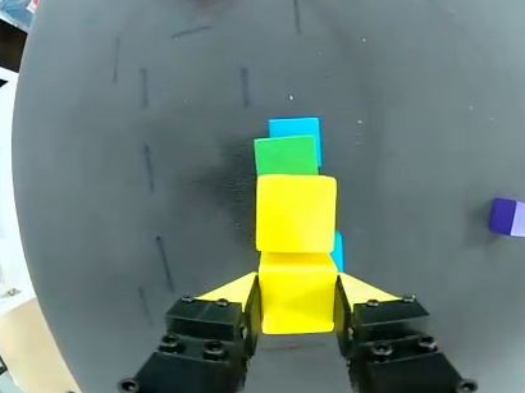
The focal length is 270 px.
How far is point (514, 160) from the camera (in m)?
0.196
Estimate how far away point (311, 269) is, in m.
0.097
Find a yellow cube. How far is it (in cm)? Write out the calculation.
Position in the image: (293, 204)
Edges: (256, 213), (334, 213)
Span in pixels = 334 - 256 = 78 px
True span ~ 2.9 cm
Depth = focal length * true span / span in pixels = 270 * 2.9 / 78 = 10.0 cm
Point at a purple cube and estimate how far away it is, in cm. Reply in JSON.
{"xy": [512, 214], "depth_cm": 16.8}
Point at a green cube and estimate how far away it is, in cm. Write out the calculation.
Position in the image: (279, 155)
Edges: (255, 155), (316, 155)
Span in pixels = 316 - 255 = 61 px
True span ~ 3.0 cm
Depth = focal length * true span / span in pixels = 270 * 3.0 / 61 = 13.3 cm
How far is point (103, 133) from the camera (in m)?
0.185
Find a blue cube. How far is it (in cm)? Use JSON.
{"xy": [282, 127], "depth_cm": 16.0}
